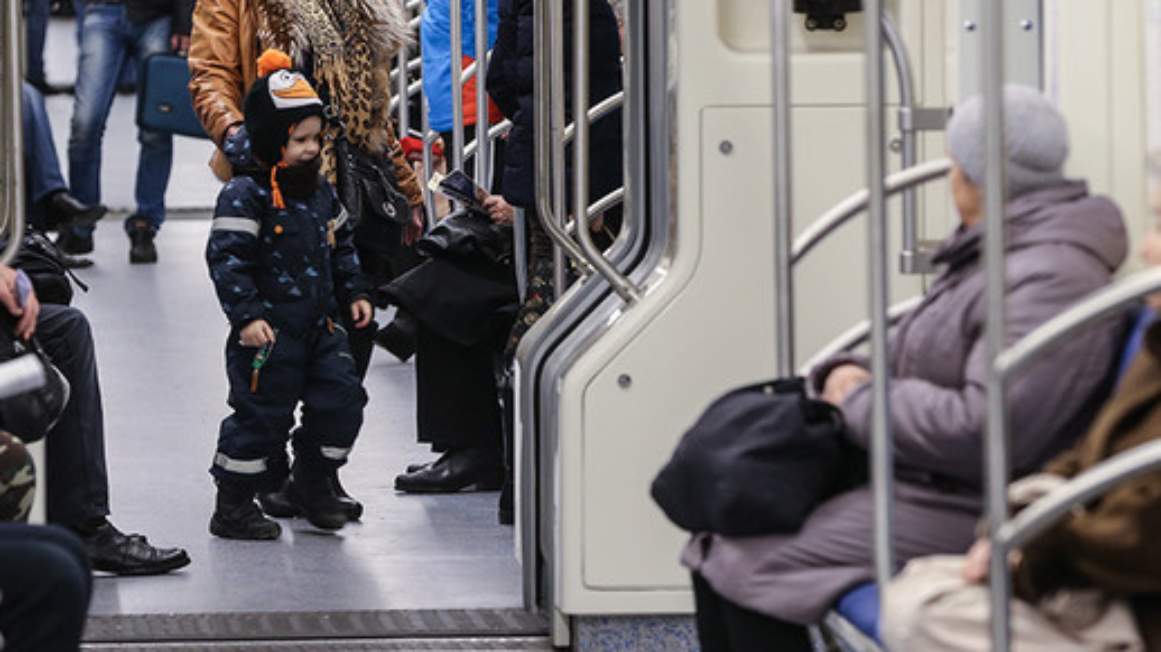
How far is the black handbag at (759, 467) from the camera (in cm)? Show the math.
Edge pixels: (671, 523), (835, 407)
Real size ~ 29.9 cm
Size in pixels = sqrt((835 - 671)**2 + (523 - 407)**2) = 201 px
Focal length ~ 4470 px
Distance = focal length * real size / size in pixels = 4470 * 29.9 / 201 = 664.9 cm
